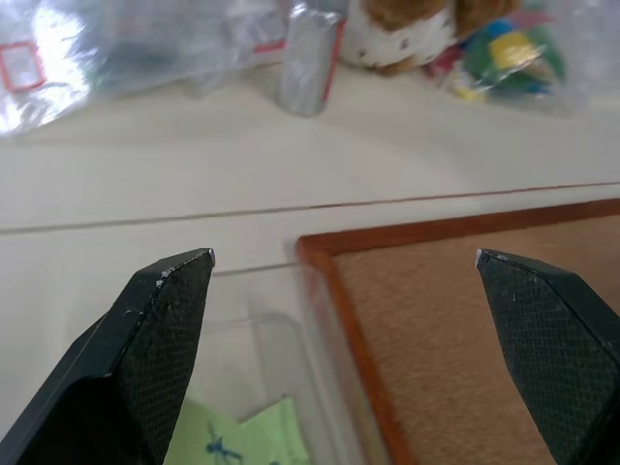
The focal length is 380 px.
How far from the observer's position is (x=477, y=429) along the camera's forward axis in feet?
0.66

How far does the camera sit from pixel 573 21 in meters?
0.42

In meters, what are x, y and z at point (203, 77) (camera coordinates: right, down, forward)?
(-0.081, -0.122, 0.295)

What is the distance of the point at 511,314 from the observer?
3.44 inches

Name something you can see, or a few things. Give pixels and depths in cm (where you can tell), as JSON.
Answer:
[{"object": "green note", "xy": [243, 442], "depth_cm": 18.0}, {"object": "clear box", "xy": [281, 338]}]

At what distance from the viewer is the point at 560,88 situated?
423 millimetres

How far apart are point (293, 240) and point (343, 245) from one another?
34 millimetres

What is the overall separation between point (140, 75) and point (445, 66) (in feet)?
1.01

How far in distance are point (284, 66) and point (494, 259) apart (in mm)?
261

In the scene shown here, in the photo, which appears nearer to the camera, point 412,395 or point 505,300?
point 505,300

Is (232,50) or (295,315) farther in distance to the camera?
(232,50)

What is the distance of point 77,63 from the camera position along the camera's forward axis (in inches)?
10.58

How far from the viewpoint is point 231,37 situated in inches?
12.17

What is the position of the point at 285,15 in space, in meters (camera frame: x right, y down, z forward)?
(-0.020, -0.181, 0.314)

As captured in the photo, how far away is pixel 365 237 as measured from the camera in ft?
0.87

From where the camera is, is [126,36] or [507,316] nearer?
[507,316]

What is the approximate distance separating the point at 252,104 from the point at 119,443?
310 mm

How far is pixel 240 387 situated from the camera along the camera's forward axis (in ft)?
0.64
